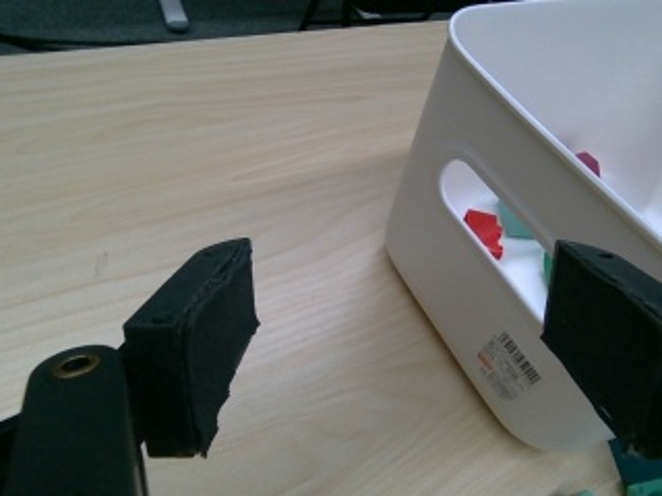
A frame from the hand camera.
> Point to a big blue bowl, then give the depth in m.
I'd need a view that shows the big blue bowl, and this one doesn't.
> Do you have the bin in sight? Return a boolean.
true
